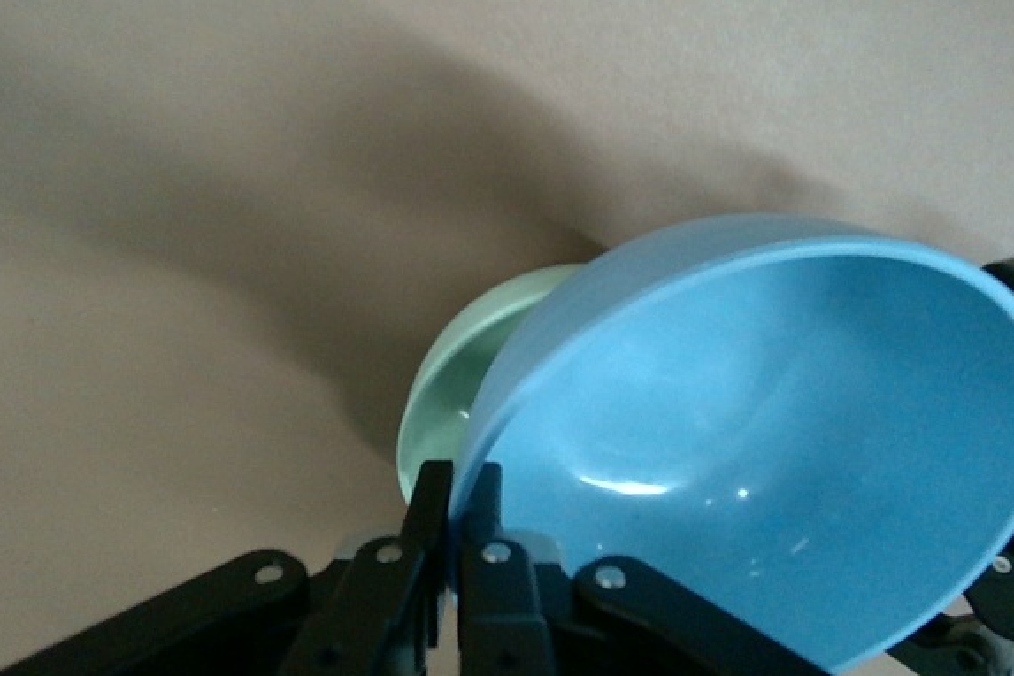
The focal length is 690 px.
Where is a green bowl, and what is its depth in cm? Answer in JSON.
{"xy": [455, 365], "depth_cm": 22.0}
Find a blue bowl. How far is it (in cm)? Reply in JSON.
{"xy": [793, 411], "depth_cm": 19.5}
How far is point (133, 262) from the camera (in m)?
0.249
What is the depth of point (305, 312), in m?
0.268
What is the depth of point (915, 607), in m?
0.173
